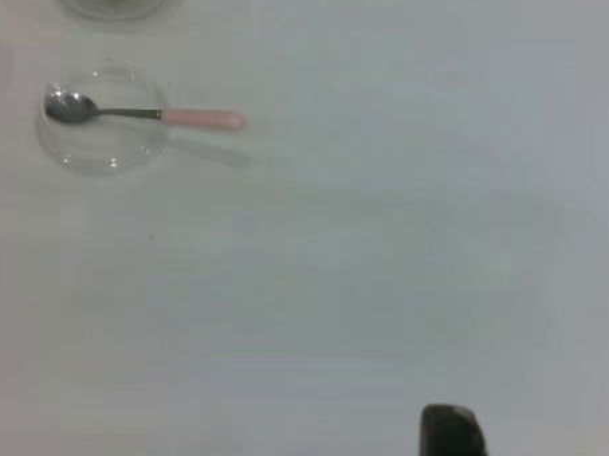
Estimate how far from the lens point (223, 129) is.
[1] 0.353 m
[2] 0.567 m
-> [2] 0.567 m
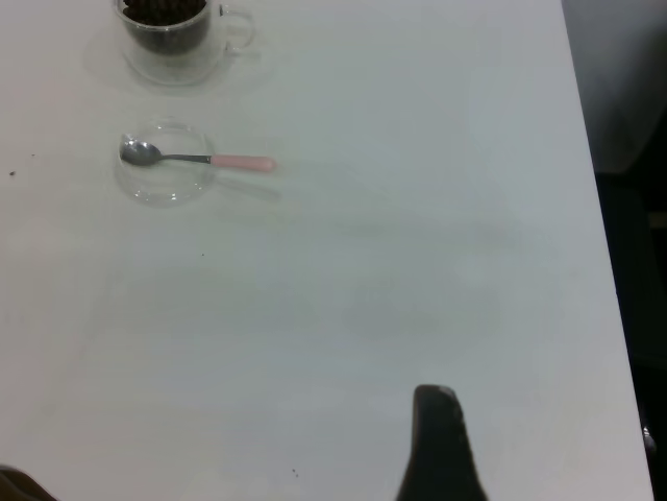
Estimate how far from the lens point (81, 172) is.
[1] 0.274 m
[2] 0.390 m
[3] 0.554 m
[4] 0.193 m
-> [3] 0.554 m
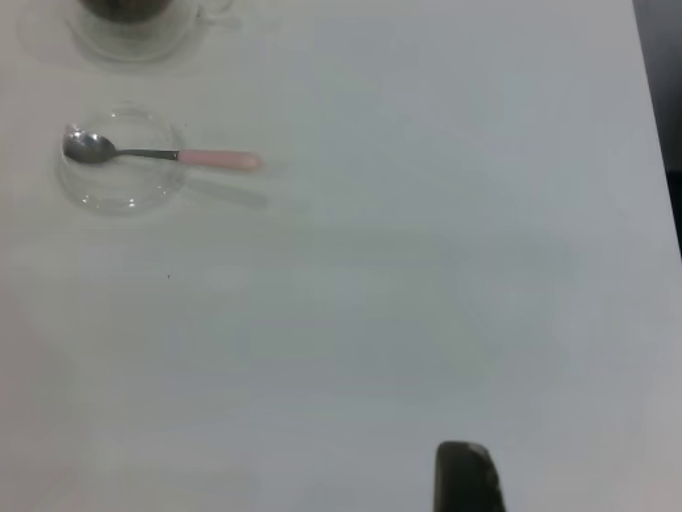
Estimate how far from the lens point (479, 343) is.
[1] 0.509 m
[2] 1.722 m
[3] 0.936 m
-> [1] 0.509 m
